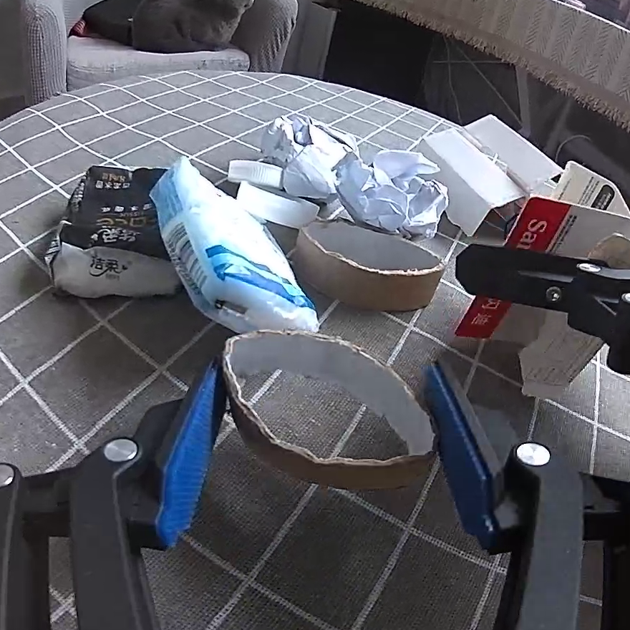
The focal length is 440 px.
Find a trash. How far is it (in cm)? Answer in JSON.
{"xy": [385, 195], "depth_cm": 18.3}
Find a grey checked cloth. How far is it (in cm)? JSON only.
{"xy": [293, 595], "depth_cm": 9.2}
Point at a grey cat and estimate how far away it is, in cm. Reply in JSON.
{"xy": [182, 14], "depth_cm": 91.8}
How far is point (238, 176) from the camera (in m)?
0.22
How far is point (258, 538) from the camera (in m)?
0.10
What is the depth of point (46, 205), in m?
0.20
